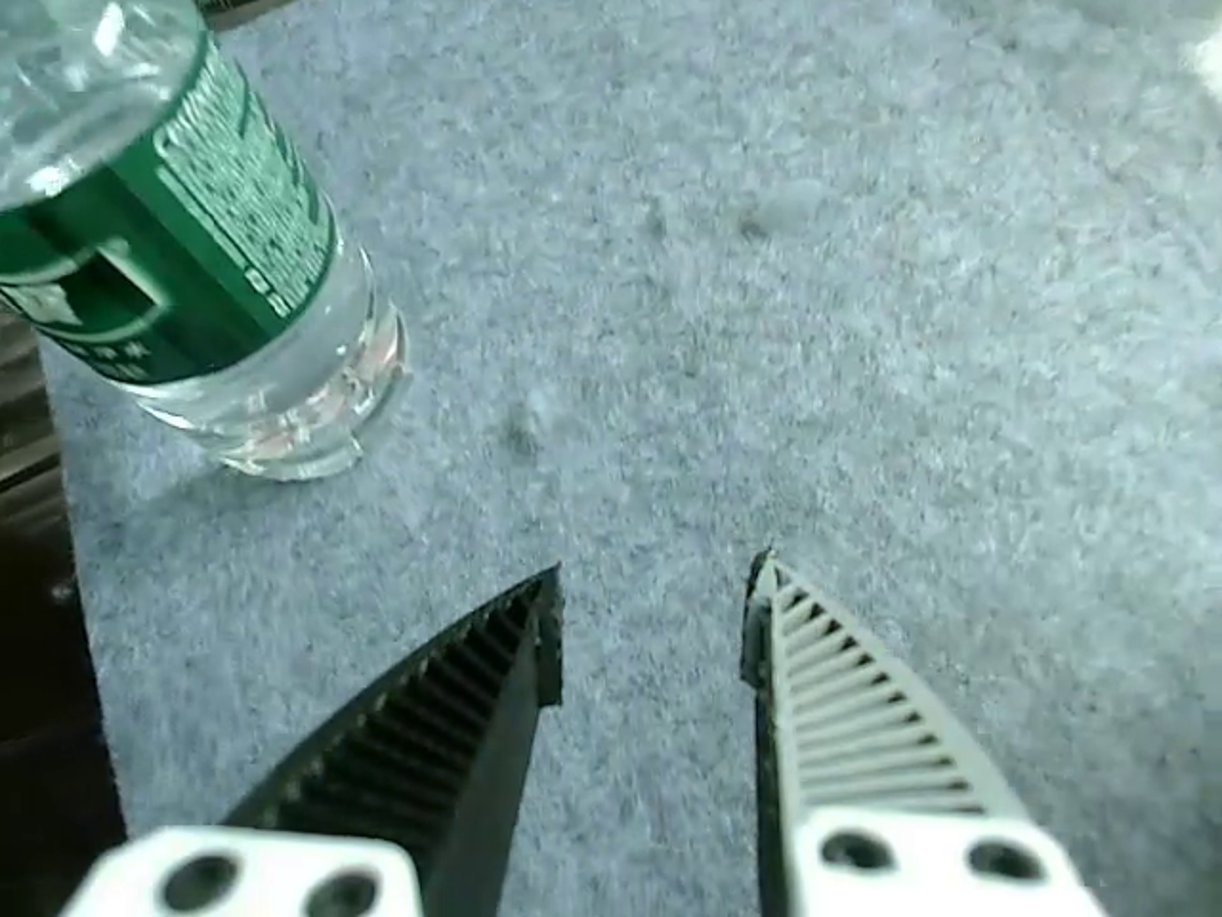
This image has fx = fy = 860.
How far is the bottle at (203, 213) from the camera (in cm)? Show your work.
True size ≈ 5.8 cm
Edge pixels: (35, 329), (297, 150)
Apparent size = √((297 − 35)² + (329 − 150)²) = 317 px
Distance from the camera = focal length × true size / apparent size = 860 × 5.8 / 317 = 15.7 cm
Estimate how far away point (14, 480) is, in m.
0.24
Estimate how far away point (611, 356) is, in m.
0.24
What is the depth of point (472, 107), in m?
0.28
